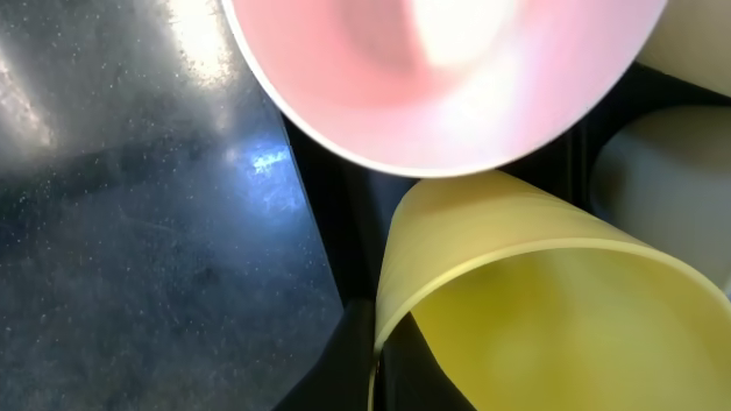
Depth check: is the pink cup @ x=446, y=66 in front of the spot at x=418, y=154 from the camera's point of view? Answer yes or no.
No
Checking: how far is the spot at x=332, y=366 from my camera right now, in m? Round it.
Roughly 0.07 metres.
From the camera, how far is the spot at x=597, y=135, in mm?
That's 150 millimetres.
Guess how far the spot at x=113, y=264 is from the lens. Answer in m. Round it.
The camera is 0.18 metres from the spot at x=113, y=264.
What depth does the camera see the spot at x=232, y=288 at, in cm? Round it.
That's 19 centimetres.
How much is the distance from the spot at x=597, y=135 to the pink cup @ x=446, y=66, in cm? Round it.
Around 7 centimetres.
